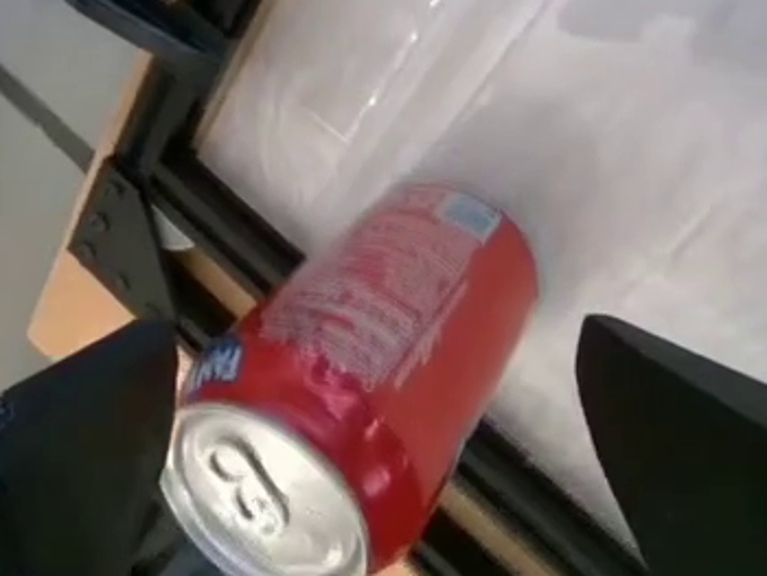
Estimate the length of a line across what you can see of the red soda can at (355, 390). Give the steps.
True size ~ 6.2 cm
Endpoints: (232, 328), (463, 445)
Size in pixels = sqrt((463 - 232)**2 + (445 - 328)**2) = 259 px
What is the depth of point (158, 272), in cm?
29.1
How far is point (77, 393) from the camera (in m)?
0.078
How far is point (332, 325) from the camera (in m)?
0.163
